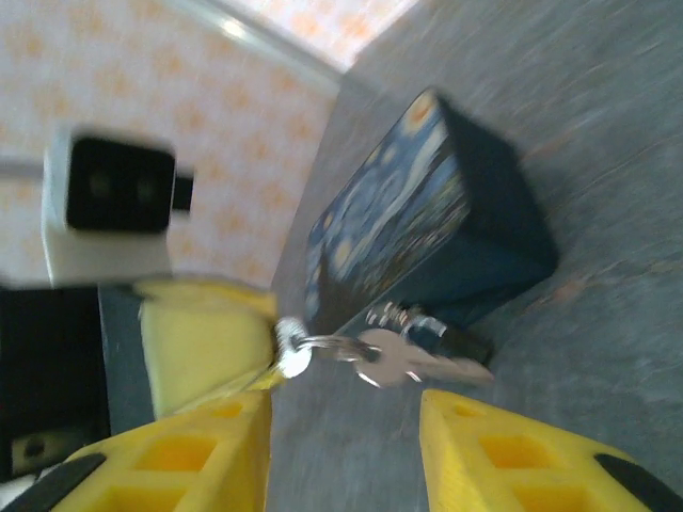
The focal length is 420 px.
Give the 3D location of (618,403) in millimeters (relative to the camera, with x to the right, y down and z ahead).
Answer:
(119, 66, 180)

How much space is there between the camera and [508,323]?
0.247 metres

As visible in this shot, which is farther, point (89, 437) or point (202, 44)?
point (202, 44)

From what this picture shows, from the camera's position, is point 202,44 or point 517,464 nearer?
point 517,464

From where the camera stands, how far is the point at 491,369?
0.808ft

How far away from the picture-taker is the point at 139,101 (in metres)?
0.685

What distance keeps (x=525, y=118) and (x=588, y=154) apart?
0.225 feet

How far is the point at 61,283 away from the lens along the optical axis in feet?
0.536

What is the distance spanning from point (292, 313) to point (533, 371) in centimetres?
38.7

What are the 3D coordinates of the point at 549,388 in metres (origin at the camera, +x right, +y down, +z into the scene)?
(0.103, 0.069, 0.211)

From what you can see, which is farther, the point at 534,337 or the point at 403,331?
the point at 403,331

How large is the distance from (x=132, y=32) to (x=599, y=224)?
2.464 ft

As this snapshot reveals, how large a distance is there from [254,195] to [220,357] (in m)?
0.677

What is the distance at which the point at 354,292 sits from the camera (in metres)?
0.267

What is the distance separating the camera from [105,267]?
0.173 m

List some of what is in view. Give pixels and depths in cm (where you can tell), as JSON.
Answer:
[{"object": "desk", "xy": [598, 160], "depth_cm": 23.1}, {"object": "key ring", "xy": [290, 355]}]

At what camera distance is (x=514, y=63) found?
32.7 centimetres

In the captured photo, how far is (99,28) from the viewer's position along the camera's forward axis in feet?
2.157
